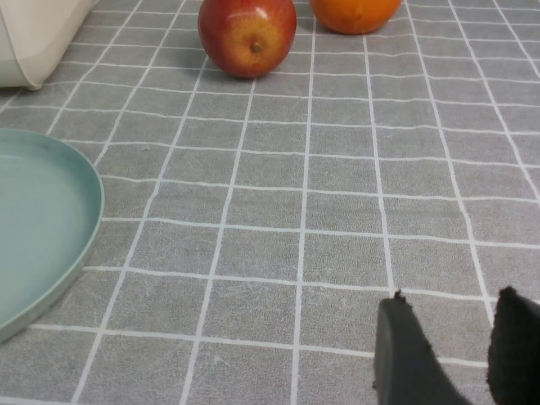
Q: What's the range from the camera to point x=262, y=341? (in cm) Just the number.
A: 24.4
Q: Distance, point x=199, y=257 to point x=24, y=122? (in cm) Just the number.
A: 20.2
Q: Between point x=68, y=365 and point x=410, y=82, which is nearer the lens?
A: point x=68, y=365
